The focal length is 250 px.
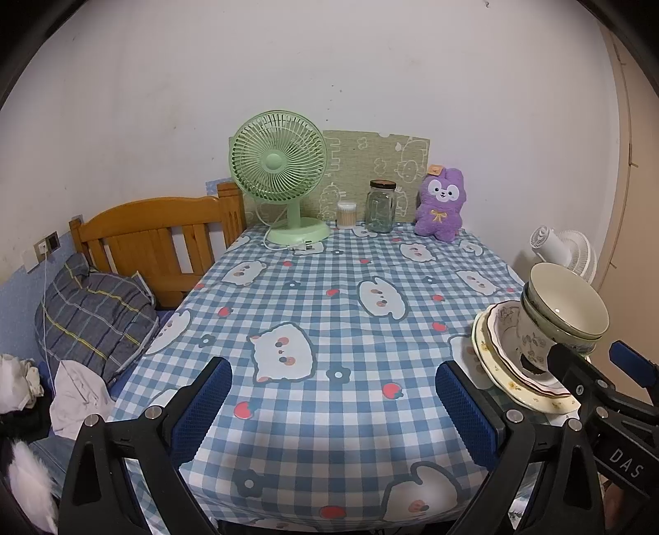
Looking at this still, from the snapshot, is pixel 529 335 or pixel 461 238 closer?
pixel 529 335

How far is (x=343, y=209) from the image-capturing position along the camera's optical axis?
2.194 ft

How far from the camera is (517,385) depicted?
0.204 meters

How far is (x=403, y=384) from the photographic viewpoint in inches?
10.64

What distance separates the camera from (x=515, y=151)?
58.9 cm

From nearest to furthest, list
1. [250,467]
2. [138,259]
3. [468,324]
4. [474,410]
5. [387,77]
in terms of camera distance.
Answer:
[474,410], [250,467], [468,324], [387,77], [138,259]

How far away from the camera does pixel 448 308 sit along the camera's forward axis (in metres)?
0.391

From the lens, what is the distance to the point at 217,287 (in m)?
0.430

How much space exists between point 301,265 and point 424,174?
0.477 meters

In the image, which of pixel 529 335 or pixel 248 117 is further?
pixel 248 117

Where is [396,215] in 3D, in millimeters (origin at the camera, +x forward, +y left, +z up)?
(746, -200, 223)

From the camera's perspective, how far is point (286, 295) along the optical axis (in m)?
0.424

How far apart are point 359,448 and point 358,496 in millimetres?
50

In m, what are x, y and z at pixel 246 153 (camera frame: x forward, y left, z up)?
(0.456, 0.179, 0.281)

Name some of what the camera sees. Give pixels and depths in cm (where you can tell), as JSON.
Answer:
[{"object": "glass jar", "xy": [381, 206]}, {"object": "blue checked tablecloth", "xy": [330, 313], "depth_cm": 38.4}, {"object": "wooden headboard", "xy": [153, 239], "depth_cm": 75.5}, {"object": "green patterned board", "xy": [371, 165], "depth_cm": 66.9}, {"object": "purple plush rabbit", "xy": [442, 204], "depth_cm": 61.6}, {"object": "grey plaid pillow", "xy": [93, 309]}]

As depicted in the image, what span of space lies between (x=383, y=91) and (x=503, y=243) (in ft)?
2.175

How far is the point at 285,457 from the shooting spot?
19.5 centimetres

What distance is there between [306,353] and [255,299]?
0.494 feet
